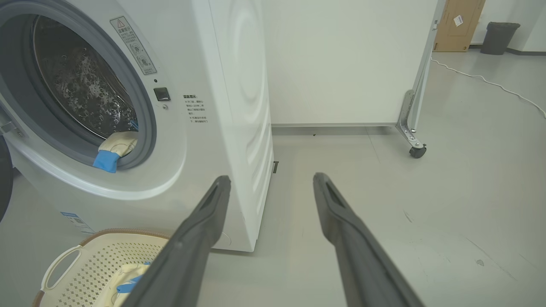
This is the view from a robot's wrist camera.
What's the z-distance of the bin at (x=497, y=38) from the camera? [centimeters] 187.3 cm
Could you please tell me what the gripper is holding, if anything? Nothing, it's empty
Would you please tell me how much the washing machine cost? I'm sorry, but the photo doesn't show what the washing machine cost.
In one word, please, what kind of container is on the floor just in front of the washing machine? Basket
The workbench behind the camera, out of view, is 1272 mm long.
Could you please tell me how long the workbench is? The workbench is 1272 mm long.
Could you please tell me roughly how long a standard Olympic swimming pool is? About 50 metres
